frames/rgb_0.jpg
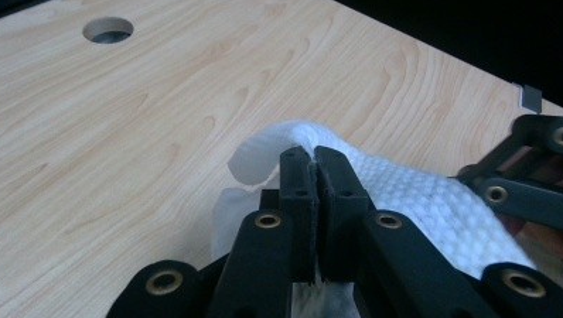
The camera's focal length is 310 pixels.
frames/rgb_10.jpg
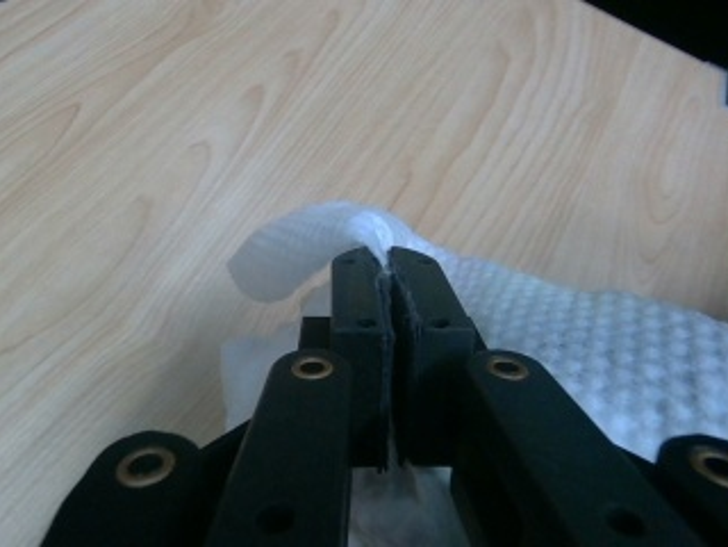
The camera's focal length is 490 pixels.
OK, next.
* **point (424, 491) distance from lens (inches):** 3
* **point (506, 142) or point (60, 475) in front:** point (60, 475)
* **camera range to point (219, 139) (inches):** 9
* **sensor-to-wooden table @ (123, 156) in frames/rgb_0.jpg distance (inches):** 9
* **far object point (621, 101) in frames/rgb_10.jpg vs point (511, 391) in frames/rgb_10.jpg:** point (621, 101) in frames/rgb_10.jpg
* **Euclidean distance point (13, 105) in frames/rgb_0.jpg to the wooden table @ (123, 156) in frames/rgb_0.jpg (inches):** 4
